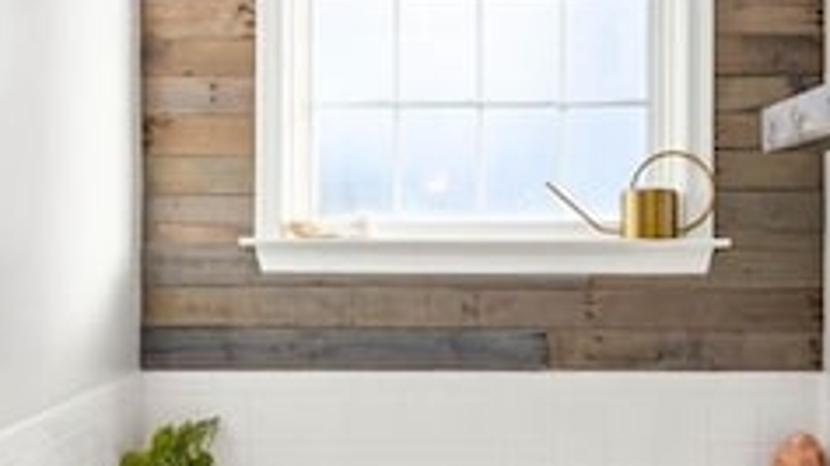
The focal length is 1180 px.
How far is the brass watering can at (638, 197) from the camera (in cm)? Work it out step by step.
Edges: (562, 207), (713, 163)
Actual span ~ 31.9 cm
Apparent span = sqrt((713 - 562)**2 + (207 - 163)**2) = 157 px
Distance from the camera = focal length * actual span / apparent span = 1180 * 31.9 / 157 = 239.8 cm
